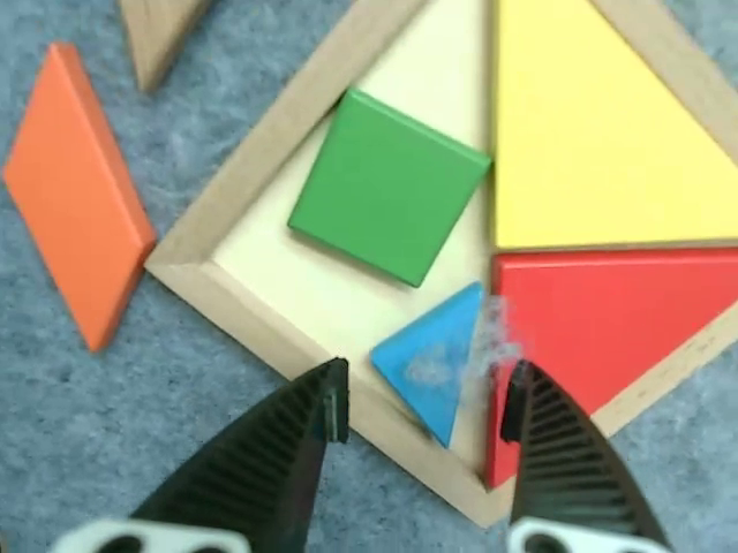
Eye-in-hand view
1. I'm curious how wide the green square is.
Somewhere near 34 mm.
